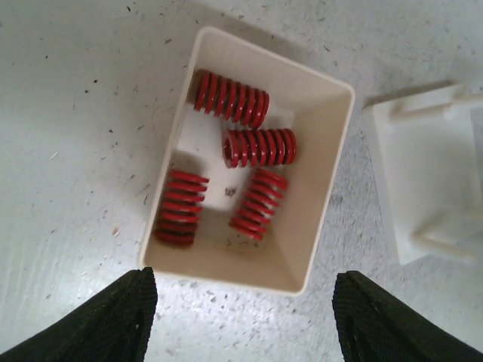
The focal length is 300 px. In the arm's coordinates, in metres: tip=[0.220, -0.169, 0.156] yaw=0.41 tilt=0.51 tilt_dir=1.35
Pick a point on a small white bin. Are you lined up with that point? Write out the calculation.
Small white bin: at (311, 103)
Where the gripper would land: (196, 225)
Error right in the picture: about 0.088 m
Error up in the picture: about 0.090 m
Picture right, in the arm's axes = (cos(yaw), sin(yaw)) = (cos(0.41), sin(0.41)) = (0.917, 0.399)
Picture up, in the arm's axes = (-sin(yaw), cos(yaw)) = (-0.399, 0.917)
Move = error right * picture right + error up * picture up = 0.088 * (0.917, 0.399) + 0.090 * (-0.399, 0.917) = (0.045, 0.118) m
Target = tip + move = (0.220, -0.169) + (0.045, 0.118) = (0.265, -0.051) m
Distance to move = sqrt(0.045^2 + 0.118^2) = 0.126 m
Lined up (within 0.02 m)? 0.126 >= 0.02, so no
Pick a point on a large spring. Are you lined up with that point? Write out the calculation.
Large spring: at (240, 102)
Where the gripper would land: (196, 225)
Error right in the picture: about 0.032 m
Error up in the picture: about 0.089 m
Picture right, in the arm's axes = (cos(yaw), sin(yaw)) = (cos(0.41), sin(0.41)) = (0.917, 0.399)
Picture up, in the arm's axes = (-sin(yaw), cos(yaw)) = (-0.399, 0.917)
Move = error right * picture right + error up * picture up = 0.032 * (0.917, 0.399) + 0.089 * (-0.399, 0.917) = (-0.006, 0.094) m
Target = tip + move = (0.220, -0.169) + (-0.006, 0.094) = (0.214, -0.075) m
Distance to move = sqrt((-0.006)^2 + 0.094^2) = 0.094 m
Lined up (within 0.02 m)? 0.094 >= 0.02, so no
